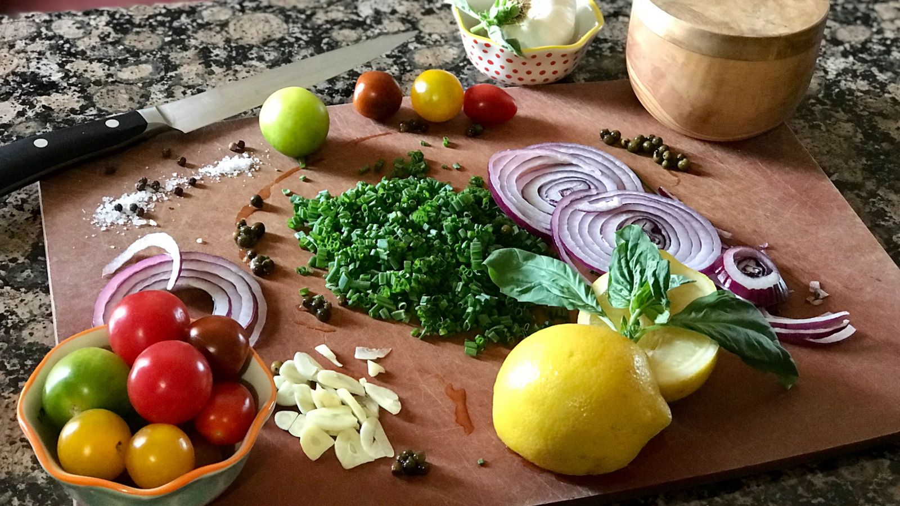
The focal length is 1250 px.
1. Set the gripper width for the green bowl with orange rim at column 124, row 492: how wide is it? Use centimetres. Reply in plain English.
The real-world width of the green bowl with orange rim at column 124, row 492 is close to 8.8 cm.
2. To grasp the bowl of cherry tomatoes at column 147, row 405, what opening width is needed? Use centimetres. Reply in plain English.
The true width of the bowl of cherry tomatoes at column 147, row 405 is 9.7 cm.
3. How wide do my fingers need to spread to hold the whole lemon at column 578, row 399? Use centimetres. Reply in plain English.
The span of the whole lemon at column 578, row 399 from edge to edge is 7.0 cm.
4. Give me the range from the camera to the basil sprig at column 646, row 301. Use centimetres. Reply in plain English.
The basil sprig at column 646, row 301 is at a depth of 51.7 cm.
